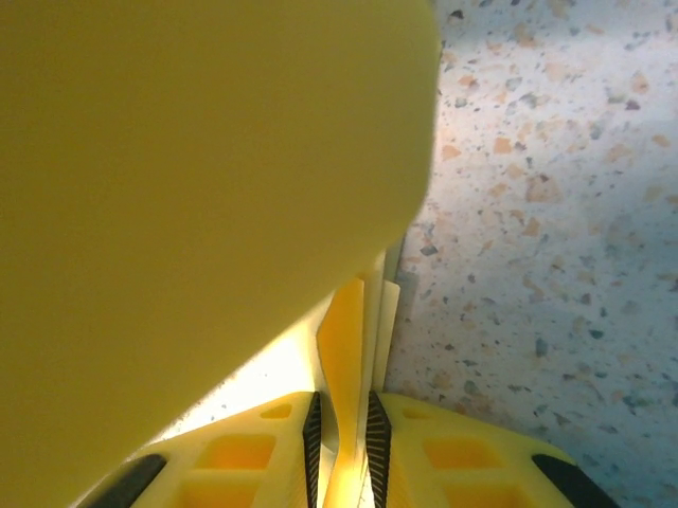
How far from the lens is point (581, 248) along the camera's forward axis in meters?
0.066

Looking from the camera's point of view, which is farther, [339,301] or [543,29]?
[339,301]

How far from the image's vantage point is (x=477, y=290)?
0.252ft

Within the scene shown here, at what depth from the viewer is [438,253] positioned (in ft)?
0.264

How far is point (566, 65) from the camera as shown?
64 mm

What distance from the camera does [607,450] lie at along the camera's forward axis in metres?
0.067

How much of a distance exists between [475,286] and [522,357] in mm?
15

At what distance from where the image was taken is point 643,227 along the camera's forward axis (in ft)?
0.200

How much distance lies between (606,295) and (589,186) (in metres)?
0.017

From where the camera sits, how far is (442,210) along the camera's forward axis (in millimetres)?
79

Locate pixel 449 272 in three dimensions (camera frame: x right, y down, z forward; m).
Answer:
(0.021, 0.003, 0.080)

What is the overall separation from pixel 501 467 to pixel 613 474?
0.023 meters

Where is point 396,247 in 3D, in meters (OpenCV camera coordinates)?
(0.012, -0.002, 0.086)

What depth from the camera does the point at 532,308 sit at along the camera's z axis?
72 mm

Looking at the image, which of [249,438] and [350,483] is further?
[350,483]

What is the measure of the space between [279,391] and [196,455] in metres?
0.049

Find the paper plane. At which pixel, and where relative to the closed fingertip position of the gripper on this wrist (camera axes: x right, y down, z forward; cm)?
[344, 318], offset (0.0, -2.2, -0.4)
